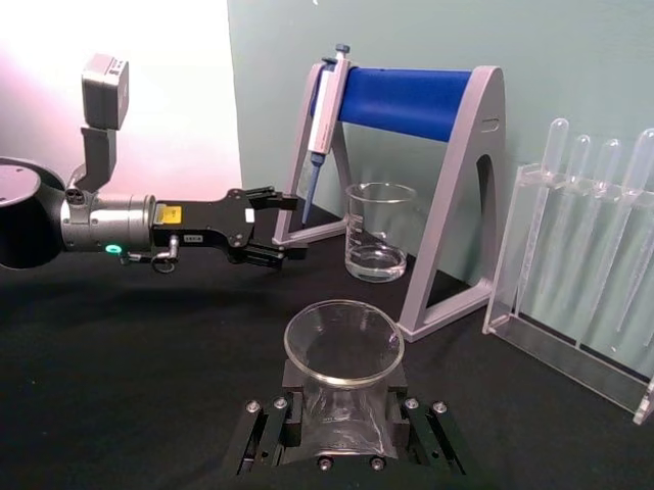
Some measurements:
Give the pixel coordinates of a flask.
(341, 347)
If I'm looking through this camera, how far away is the spot at pixel (368, 284)?
~54.6 cm
Which is farther out, the spot at pixel (50, 174) or the pipette?
the pipette
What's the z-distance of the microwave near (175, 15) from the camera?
no microwave in view
